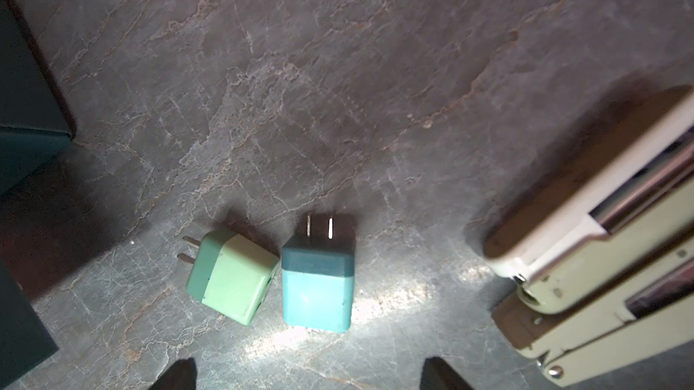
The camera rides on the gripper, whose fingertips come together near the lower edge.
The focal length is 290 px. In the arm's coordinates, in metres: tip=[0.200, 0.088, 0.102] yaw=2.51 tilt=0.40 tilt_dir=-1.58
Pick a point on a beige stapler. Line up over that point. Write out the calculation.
Beige stapler: pixel (612, 250)
Going straight down, the gripper lands at: (335, 292)
Error right in the picture ≈ 0.122 m
Error up in the picture ≈ 0.030 m
Picture right, in the arm's axes = (cos(yaw), sin(yaw)) = (cos(2.51), sin(2.51)) = (-0.807, 0.590)
Picture up, in the arm's axes = (-sin(yaw), cos(yaw)) = (-0.590, -0.807)
Move = error right * picture right + error up * picture up = 0.122 * (-0.807, 0.590) + 0.030 * (-0.590, -0.807) = (-0.116, 0.048) m
Target = tip + move = (0.200, 0.088) + (-0.116, 0.048) = (0.084, 0.136) m
Distance to move = sqrt((-0.116)^2 + 0.048^2) = 0.126 m
Already lined up (within 0.02 m)? 0.126 >= 0.02, so no
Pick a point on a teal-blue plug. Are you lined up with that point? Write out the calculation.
Teal-blue plug: pixel (316, 261)
Going straight down, the gripper lands at: (335, 292)
Error right in the picture ≈ -0.011 m
Error up in the picture ≈ 0.015 m
Picture right, in the arm's axes = (cos(yaw), sin(yaw)) = (cos(2.51), sin(2.51)) = (-0.807, 0.590)
Picture up, in the arm's axes = (-sin(yaw), cos(yaw)) = (-0.590, -0.807)
Move = error right * picture right + error up * picture up = -0.011 * (-0.807, 0.590) + 0.015 * (-0.590, -0.807) = (0.000, -0.019) m
Target = tip + move = (0.200, 0.088) + (0.000, -0.019) = (0.200, 0.069) m
Distance to move = sqrt(0.000^2 + (-0.019)^2) = 0.019 m
Lined up (within 0.02 m)? 0.019 < 0.02, so yes
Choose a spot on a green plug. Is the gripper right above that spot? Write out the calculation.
Green plug: pixel (232, 272)
Going straight down, the gripper lands at: (335, 292)
Error right in the picture ≈ -0.061 m
Error up in the picture ≈ 0.005 m
Picture right, in the arm's axes = (cos(yaw), sin(yaw)) = (cos(2.51), sin(2.51)) = (-0.807, 0.590)
Picture up, in the arm's axes = (-sin(yaw), cos(yaw)) = (-0.590, -0.807)
Move = error right * picture right + error up * picture up = -0.061 * (-0.807, 0.590) + 0.005 * (-0.590, -0.807) = (0.046, -0.040) m
Target = tip + move = (0.200, 0.088) + (0.046, -0.040) = (0.246, 0.048) m
Distance to move = sqrt(0.046^2 + (-0.040)^2) = 0.061 m
Lined up (within 0.02 m)? 0.061 >= 0.02, so no
